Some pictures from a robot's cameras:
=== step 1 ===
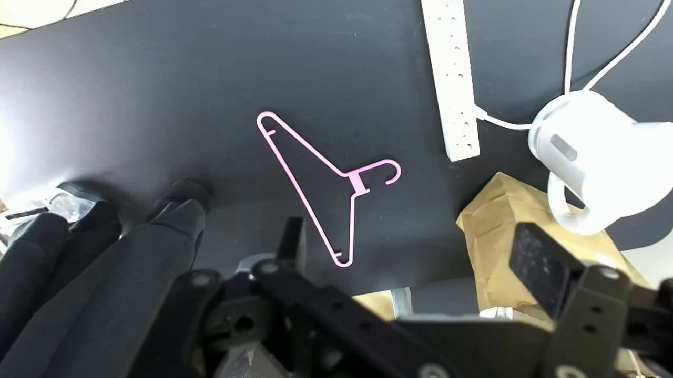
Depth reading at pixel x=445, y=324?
Approximately 95 mm.
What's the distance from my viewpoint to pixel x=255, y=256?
Approximately 847 mm.
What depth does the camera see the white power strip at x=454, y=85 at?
Approximately 612 mm.
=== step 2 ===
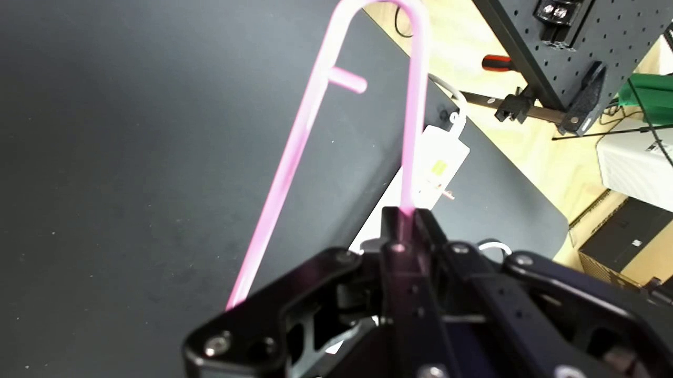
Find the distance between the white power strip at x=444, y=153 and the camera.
Approximately 469 mm.
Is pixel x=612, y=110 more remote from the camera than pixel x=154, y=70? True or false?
True.
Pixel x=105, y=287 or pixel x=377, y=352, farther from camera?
Pixel x=105, y=287.
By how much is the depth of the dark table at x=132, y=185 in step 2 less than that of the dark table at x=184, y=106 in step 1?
291 mm.
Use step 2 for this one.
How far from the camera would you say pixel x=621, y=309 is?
Approximately 98 mm.
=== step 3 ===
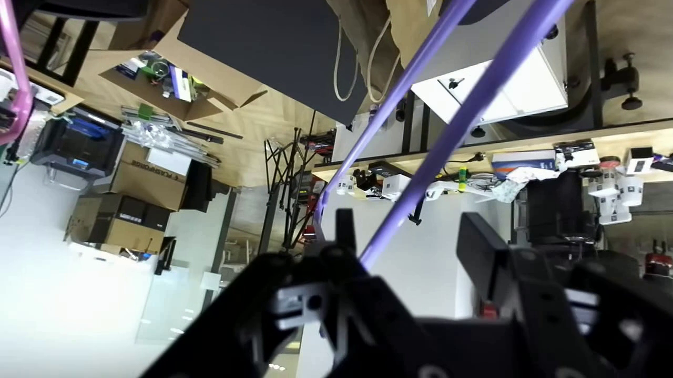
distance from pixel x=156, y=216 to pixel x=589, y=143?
Approximately 3514 mm.
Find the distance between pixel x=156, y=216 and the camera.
Approximately 3682 mm.
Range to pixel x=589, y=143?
Approximately 1448 mm.
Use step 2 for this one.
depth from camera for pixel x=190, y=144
Approximately 373 mm.
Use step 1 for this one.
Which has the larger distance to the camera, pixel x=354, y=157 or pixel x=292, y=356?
Pixel x=354, y=157.
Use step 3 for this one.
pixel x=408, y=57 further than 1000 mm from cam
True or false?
False.
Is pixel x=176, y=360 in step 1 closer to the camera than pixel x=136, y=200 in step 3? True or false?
True.
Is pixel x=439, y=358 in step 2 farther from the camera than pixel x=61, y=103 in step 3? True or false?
False.
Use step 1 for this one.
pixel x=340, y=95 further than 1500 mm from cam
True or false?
False.
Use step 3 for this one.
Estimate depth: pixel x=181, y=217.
Approximately 4565 mm.
